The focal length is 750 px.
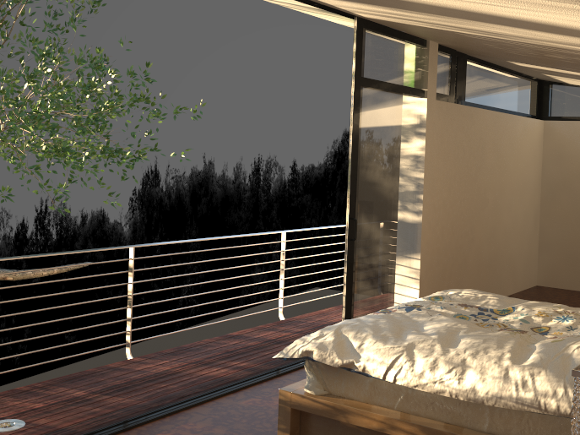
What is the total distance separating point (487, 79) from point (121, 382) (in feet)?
15.3

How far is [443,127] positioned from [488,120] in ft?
3.26

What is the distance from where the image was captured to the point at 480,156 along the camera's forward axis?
23.6ft

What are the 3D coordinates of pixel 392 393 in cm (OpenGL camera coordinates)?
(48, -83, -355)

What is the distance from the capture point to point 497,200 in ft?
25.0

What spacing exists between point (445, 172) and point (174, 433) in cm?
361

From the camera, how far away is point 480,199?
7.27 m

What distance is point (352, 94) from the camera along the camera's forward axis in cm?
542

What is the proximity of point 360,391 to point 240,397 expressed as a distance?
1125 millimetres

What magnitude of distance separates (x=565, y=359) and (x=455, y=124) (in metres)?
3.87

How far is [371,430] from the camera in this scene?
3.62 metres

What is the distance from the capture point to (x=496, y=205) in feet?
24.9

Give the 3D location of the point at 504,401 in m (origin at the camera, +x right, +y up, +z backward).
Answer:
(0.91, -0.79, -3.16)

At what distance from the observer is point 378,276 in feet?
19.3

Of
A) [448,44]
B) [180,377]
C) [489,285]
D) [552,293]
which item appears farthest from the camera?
[552,293]

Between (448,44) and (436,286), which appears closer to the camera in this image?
(448,44)

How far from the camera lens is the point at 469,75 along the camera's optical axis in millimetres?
7083

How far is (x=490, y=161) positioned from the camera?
7.39 m

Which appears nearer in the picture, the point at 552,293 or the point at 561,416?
the point at 561,416

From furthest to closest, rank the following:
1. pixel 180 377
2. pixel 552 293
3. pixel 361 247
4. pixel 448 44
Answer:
pixel 552 293 > pixel 448 44 > pixel 361 247 > pixel 180 377

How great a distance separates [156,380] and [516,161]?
15.8 ft

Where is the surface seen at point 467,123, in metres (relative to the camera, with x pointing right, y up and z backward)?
(1.68, 0.88, -6.90)

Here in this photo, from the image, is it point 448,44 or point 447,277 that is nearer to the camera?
point 448,44
